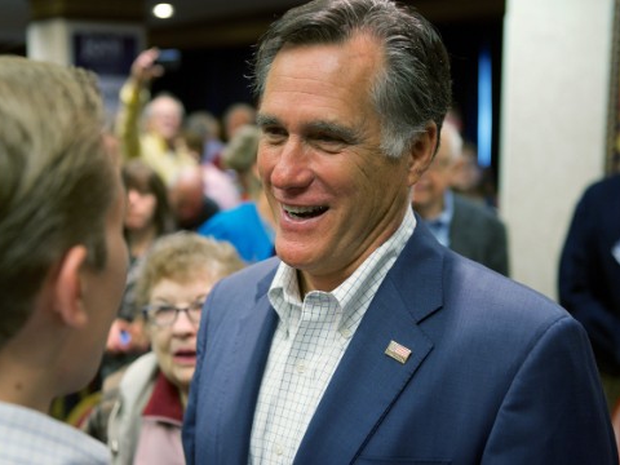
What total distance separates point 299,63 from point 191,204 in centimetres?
374

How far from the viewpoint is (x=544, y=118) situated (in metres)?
4.33

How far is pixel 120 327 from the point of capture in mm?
3223

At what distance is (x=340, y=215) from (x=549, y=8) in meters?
3.00

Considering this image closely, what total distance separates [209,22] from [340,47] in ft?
47.7

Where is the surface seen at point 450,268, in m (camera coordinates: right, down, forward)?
(0.26, 0.07, 1.65)

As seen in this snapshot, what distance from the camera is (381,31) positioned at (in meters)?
1.64

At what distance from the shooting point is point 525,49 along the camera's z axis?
4.32 m

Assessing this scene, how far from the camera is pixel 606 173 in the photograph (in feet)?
13.8

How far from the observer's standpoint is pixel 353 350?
156 centimetres

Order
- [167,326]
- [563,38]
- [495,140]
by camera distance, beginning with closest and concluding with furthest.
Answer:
[167,326], [563,38], [495,140]

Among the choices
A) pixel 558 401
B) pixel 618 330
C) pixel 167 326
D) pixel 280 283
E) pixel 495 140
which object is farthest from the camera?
pixel 495 140

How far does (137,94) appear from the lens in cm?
578

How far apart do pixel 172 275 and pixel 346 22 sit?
3.41 ft

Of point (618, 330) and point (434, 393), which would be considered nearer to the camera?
point (434, 393)

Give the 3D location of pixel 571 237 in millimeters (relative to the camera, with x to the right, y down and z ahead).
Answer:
(998, 17, 3446)

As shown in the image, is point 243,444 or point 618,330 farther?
point 618,330

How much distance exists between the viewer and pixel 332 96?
1596 millimetres

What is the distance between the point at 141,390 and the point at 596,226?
6.18 ft

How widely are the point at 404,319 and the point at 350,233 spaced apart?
0.61ft

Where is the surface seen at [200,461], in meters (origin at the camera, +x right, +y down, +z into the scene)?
(-0.21, 0.44, 1.73)

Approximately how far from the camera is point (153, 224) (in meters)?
4.00

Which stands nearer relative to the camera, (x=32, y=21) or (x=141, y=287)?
(x=141, y=287)
